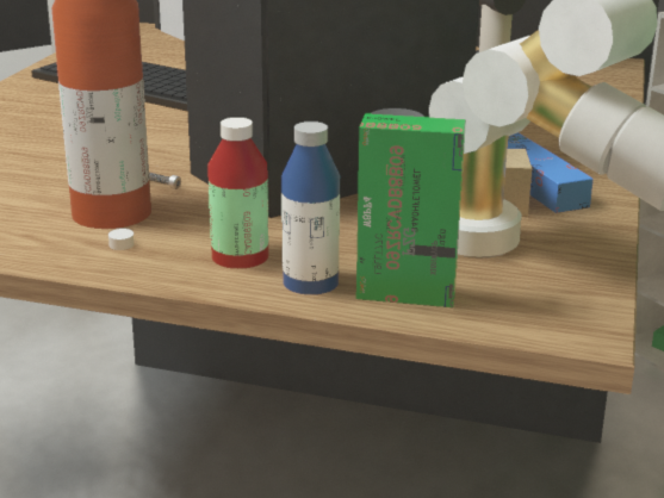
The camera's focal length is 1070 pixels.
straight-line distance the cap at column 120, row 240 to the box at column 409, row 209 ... 316 mm
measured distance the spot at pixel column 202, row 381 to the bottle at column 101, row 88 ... 1258 mm
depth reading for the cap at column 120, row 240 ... 1093 mm
